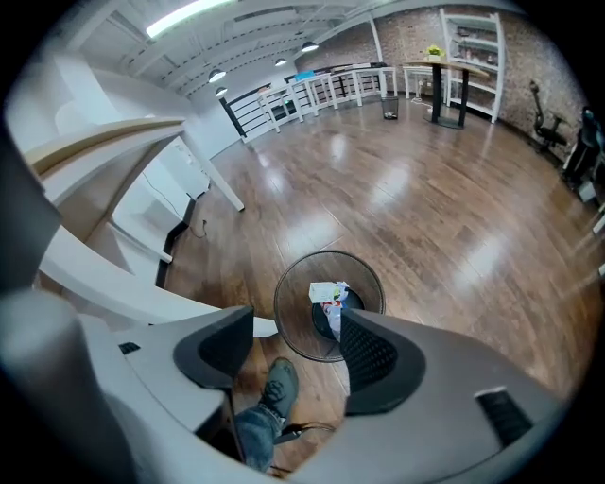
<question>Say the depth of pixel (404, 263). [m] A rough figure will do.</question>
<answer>0.48</answer>
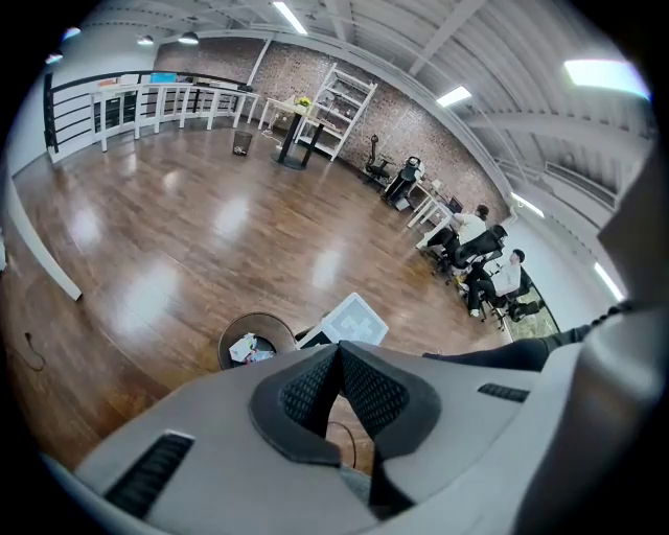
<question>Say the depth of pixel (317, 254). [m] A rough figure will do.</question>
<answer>1.15</answer>
